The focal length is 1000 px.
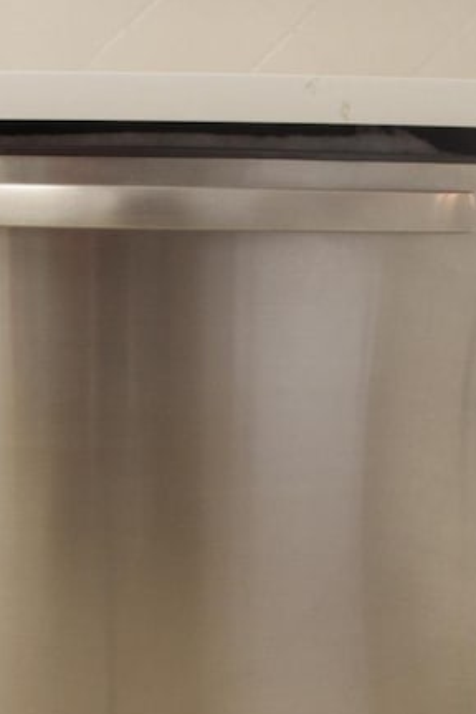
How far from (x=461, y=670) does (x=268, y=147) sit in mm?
511

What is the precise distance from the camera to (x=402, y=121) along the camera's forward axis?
0.89 m

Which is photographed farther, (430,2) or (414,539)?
(430,2)

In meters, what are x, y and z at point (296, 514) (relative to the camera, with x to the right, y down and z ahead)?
(0.05, 0.14, 0.91)

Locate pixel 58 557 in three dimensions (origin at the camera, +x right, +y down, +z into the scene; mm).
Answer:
(-160, 179, 891)

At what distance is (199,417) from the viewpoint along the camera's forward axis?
0.88m

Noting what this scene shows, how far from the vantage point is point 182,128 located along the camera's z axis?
1.02 meters

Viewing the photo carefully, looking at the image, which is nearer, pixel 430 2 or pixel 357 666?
pixel 357 666

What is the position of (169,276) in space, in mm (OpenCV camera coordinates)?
(-60, -69, 862)

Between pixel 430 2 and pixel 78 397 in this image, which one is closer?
pixel 78 397

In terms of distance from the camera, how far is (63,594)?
897 millimetres

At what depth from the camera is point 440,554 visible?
0.93 meters

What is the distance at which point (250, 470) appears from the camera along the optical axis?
2.95ft

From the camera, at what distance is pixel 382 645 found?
94 centimetres

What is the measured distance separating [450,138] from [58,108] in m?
0.41

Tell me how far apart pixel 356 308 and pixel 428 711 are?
38 centimetres

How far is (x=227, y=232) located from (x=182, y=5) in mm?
664

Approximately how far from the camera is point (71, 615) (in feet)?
2.96

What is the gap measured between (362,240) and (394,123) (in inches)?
4.3

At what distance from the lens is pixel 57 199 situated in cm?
83

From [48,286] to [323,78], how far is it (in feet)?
0.99
